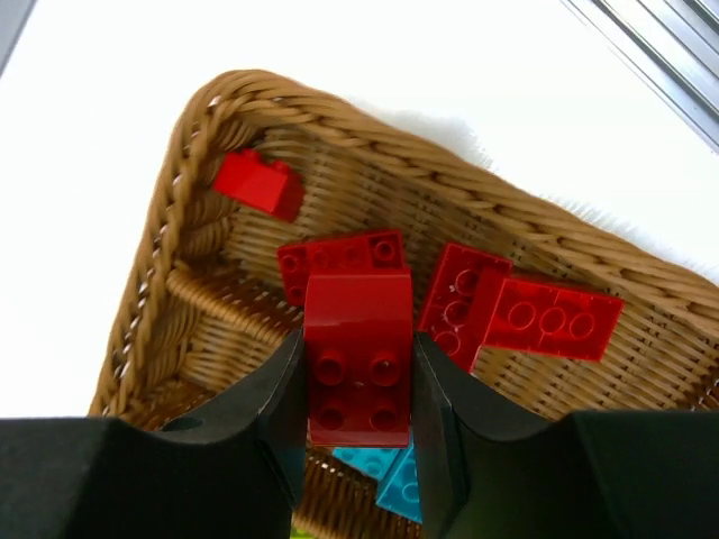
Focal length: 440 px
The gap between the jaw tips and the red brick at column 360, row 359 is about 0.018 metres.
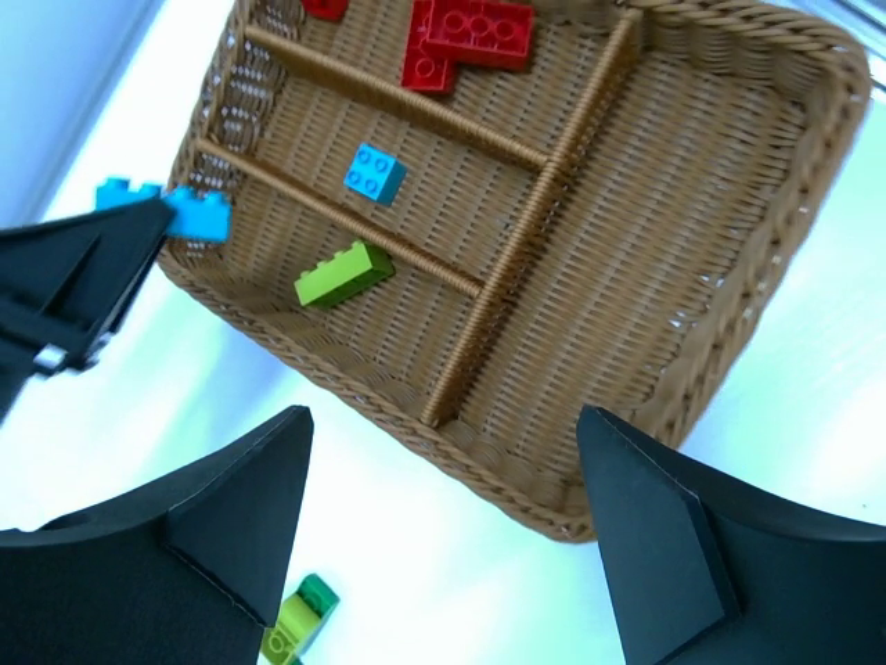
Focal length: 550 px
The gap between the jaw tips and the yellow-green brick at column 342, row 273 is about 0.247 metres.
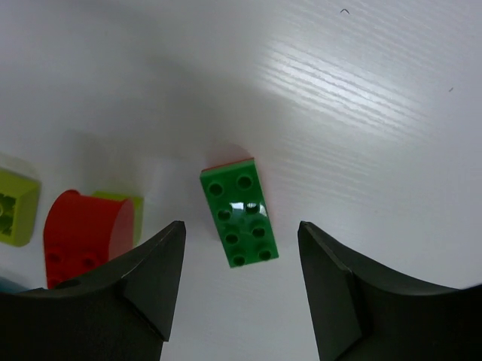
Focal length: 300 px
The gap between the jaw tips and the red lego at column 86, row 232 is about 0.075 metres.
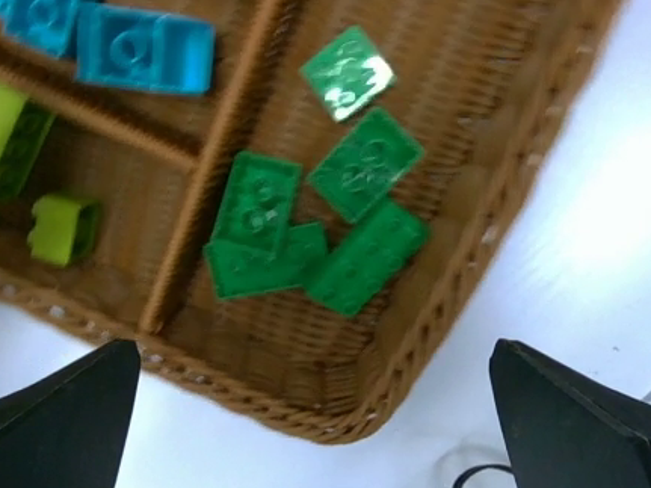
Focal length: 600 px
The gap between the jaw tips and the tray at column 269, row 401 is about 0.151 metres.
